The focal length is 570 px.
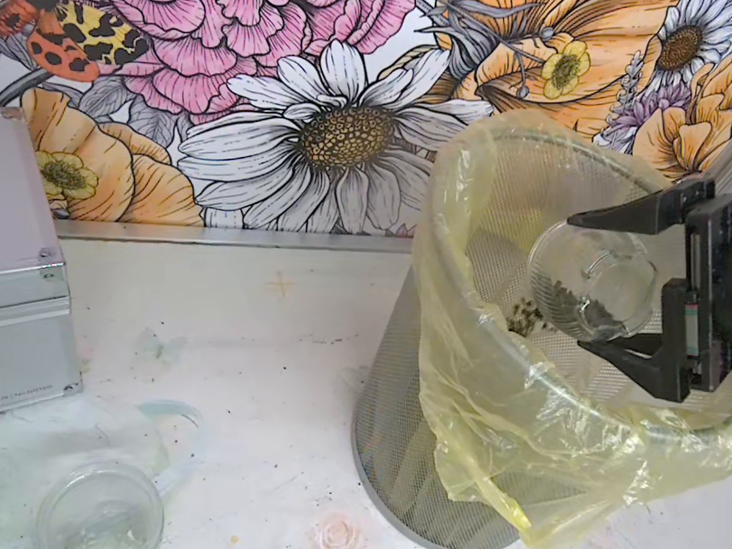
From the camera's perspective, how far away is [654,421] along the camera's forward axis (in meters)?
0.301

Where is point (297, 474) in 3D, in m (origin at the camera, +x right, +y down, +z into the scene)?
(-0.060, 0.171, 0.518)

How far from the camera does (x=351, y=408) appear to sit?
576 mm

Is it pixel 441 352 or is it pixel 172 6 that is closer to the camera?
pixel 441 352

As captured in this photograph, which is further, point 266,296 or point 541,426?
point 266,296

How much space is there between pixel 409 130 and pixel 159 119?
0.844 feet

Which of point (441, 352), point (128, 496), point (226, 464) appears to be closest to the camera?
point (441, 352)

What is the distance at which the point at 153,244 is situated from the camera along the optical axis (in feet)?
2.113

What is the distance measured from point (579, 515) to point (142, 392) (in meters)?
0.385

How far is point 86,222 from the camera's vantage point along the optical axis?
0.640m

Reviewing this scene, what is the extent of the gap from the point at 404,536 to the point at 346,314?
238 mm

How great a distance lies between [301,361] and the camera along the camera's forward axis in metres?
0.596

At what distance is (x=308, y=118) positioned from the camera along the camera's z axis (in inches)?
24.51

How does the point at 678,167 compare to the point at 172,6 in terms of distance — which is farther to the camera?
the point at 678,167

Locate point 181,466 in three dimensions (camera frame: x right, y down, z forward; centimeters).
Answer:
(-15.5, 15.5, 49.7)

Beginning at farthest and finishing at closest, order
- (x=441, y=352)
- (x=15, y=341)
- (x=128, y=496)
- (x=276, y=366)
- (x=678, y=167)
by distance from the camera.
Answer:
(x=678, y=167)
(x=276, y=366)
(x=128, y=496)
(x=15, y=341)
(x=441, y=352)

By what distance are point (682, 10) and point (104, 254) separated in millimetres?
662

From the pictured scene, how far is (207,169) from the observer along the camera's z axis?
639 millimetres

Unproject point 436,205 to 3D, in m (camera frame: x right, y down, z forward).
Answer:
(0.045, -0.039, 0.362)

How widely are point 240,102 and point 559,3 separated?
334 mm

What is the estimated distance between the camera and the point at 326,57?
0.579 metres

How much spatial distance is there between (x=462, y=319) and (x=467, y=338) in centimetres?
1.1

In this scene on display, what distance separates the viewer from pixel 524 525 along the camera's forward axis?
0.364 meters
